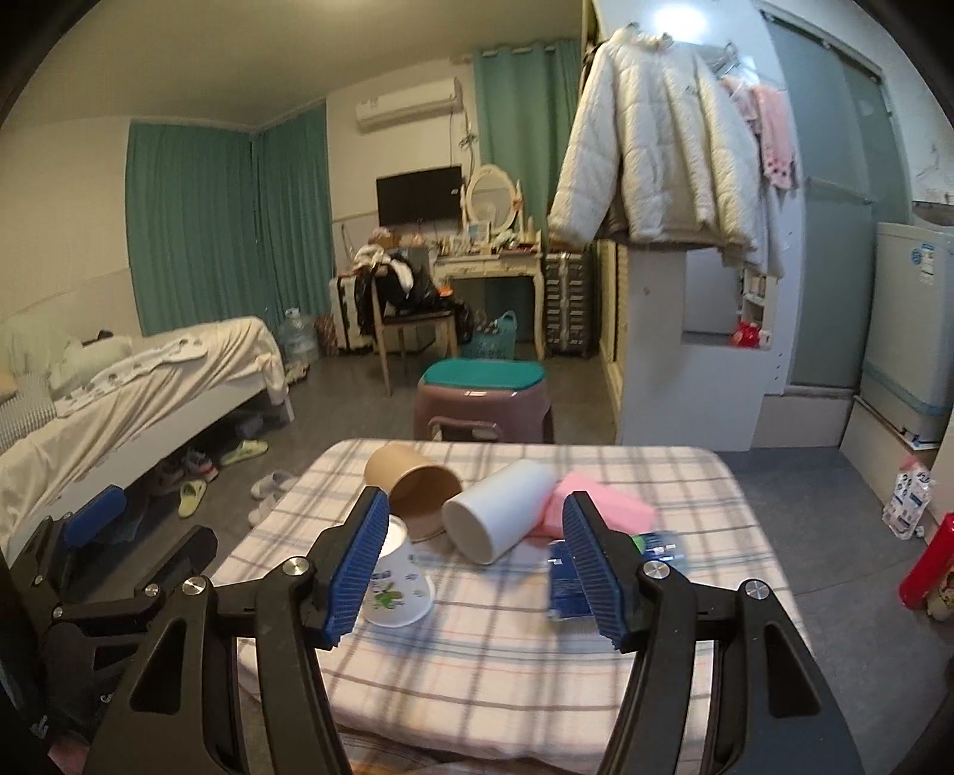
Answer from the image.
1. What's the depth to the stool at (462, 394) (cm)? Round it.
85 cm
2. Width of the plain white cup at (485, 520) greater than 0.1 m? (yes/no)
no
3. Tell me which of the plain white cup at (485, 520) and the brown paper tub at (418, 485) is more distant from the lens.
the brown paper tub
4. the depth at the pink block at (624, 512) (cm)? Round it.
30 cm
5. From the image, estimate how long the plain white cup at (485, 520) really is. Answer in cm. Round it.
12 cm
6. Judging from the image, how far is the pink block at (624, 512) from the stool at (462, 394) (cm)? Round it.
58 cm
